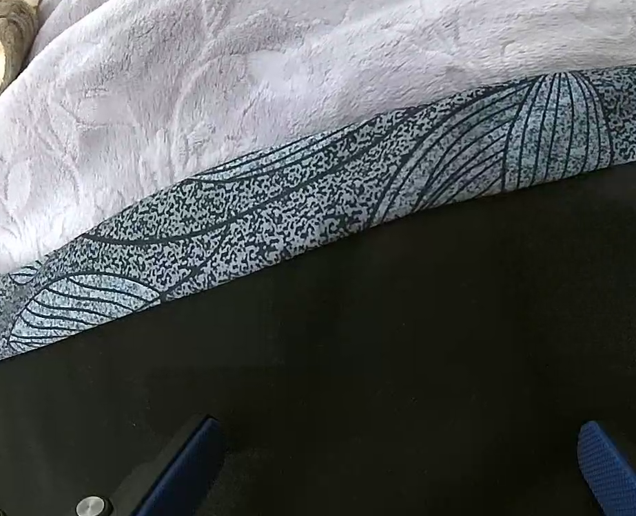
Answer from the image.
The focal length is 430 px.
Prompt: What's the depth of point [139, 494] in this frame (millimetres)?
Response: about 78 mm

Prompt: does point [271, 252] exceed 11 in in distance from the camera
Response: no

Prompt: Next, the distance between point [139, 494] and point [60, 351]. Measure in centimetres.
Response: about 11.3 cm

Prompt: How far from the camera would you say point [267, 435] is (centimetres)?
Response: about 12.3 cm

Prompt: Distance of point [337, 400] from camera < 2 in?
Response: no

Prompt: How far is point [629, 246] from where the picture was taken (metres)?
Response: about 0.108 m

